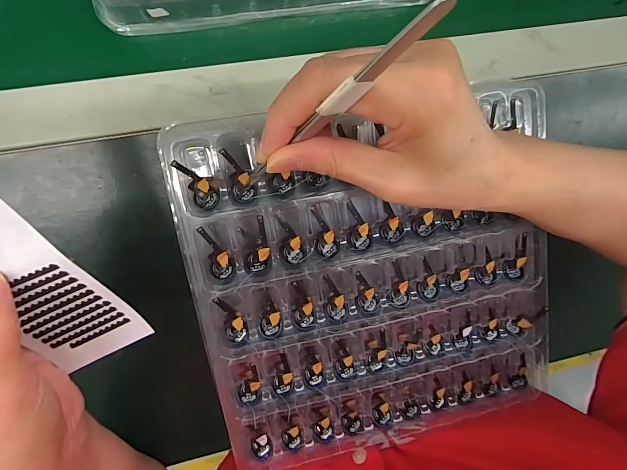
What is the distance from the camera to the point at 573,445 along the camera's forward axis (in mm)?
219

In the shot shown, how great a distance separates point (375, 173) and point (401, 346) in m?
0.171

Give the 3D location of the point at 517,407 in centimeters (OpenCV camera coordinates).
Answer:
(16.1, 13.6, 27.7)

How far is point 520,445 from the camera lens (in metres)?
0.233

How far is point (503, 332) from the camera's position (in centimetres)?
28.8

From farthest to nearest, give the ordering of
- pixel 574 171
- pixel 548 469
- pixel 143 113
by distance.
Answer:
1. pixel 143 113
2. pixel 548 469
3. pixel 574 171

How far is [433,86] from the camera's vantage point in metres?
0.127

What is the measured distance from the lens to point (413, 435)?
27.9cm

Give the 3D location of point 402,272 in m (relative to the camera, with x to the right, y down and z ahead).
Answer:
(0.065, 0.027, 0.252)

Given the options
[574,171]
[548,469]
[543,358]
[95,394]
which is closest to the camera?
[574,171]

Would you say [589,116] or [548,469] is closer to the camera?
[548,469]

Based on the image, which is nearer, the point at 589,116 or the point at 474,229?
the point at 474,229

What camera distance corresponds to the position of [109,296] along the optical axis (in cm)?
19.9

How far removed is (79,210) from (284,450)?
245 mm

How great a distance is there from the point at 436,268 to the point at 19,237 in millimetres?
253

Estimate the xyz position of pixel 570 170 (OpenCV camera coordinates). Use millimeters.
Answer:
(142, -36, 190)

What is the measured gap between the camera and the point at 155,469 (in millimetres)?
308

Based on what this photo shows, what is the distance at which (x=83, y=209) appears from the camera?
26.4 cm

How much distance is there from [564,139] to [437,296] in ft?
0.736

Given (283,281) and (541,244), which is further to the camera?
(541,244)

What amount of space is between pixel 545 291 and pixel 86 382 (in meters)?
0.405

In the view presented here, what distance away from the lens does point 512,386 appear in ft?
0.997

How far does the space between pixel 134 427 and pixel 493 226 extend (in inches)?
14.33
